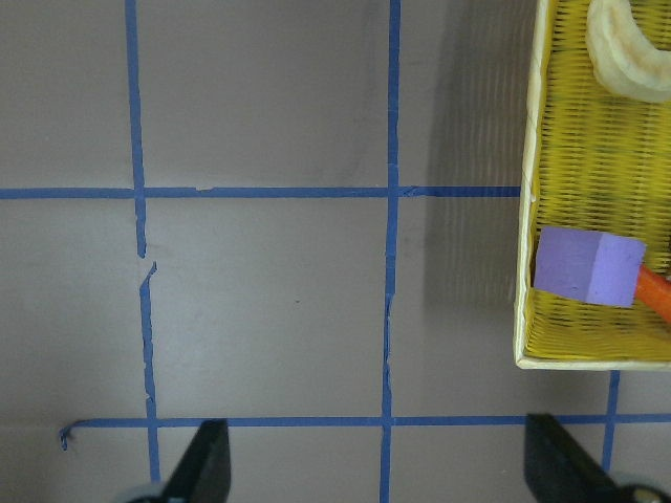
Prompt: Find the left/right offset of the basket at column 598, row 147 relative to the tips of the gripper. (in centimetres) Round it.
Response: 23 right

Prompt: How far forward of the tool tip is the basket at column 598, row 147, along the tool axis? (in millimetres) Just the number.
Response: 314

